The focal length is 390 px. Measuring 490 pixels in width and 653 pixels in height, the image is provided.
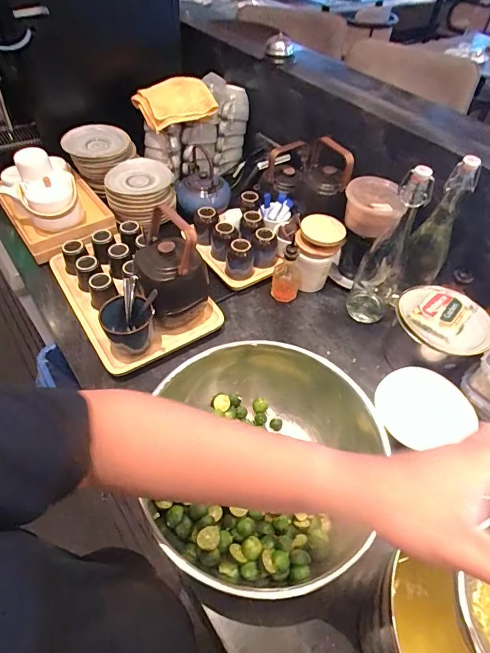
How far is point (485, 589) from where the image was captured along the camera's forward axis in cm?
37.8

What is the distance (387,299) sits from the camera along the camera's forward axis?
0.765m

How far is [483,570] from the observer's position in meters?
0.215

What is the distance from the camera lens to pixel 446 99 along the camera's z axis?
1261 millimetres

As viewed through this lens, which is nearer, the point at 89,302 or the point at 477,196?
the point at 477,196

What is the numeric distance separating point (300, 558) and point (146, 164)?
88.6cm

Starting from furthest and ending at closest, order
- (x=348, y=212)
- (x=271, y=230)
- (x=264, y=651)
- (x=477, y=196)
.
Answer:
(x=271, y=230)
(x=348, y=212)
(x=477, y=196)
(x=264, y=651)

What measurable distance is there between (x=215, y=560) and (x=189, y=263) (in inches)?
16.73

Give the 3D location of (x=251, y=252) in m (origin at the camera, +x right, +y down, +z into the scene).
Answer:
(0.015, -0.154, 0.810)

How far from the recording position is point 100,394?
0.358 metres

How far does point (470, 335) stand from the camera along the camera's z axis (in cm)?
63.9

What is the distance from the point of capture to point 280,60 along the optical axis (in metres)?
0.875

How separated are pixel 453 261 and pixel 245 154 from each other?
609 millimetres

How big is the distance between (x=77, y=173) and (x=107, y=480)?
2.903 ft

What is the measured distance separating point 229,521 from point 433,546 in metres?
0.296

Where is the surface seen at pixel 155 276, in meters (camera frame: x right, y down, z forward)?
(-0.148, -0.083, 0.640)

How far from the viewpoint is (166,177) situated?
0.989 meters

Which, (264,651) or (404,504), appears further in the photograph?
(264,651)

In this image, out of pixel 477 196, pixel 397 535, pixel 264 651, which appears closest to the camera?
pixel 397 535

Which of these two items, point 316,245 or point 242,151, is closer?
point 316,245

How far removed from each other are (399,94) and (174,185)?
0.681 meters

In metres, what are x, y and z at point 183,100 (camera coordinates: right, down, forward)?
(-0.141, -0.522, 0.893)

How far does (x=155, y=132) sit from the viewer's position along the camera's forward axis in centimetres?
88.0
